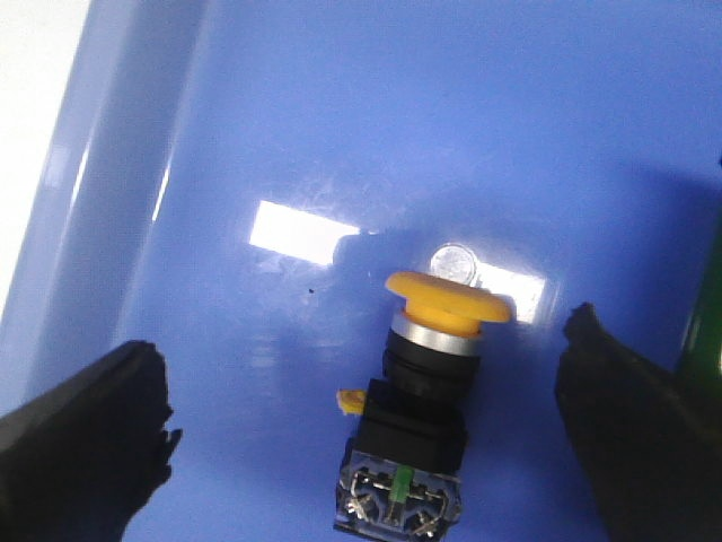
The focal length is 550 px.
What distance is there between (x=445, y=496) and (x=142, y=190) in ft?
0.459

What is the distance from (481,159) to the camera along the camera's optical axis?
19.3 centimetres

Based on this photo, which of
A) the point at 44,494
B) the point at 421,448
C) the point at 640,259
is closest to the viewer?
the point at 44,494

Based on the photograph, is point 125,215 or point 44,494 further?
point 125,215

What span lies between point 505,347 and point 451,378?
0.121ft

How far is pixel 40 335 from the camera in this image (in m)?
0.176

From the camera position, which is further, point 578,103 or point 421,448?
point 578,103

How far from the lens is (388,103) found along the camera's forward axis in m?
0.196

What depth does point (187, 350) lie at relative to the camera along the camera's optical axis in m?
0.198

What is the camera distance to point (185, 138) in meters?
0.199

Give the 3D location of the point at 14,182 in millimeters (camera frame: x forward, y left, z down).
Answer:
(204, 127, -23)

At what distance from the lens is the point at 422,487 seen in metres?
0.163

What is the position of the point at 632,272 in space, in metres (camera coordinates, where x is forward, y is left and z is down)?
(0.187, -0.091, 0.009)

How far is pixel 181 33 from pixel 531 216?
135 millimetres

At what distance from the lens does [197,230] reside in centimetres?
19.9

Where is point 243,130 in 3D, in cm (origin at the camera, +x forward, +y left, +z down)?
(19.9, 4.3, -4.1)

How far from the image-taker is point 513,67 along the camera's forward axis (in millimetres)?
193

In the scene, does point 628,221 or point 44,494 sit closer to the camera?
point 44,494

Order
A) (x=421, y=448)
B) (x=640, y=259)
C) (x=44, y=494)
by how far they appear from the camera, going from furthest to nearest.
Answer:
(x=640, y=259), (x=421, y=448), (x=44, y=494)

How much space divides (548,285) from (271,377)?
10.1 centimetres

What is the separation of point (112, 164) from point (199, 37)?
5.5cm

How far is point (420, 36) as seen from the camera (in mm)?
196

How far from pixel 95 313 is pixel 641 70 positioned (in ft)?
0.666
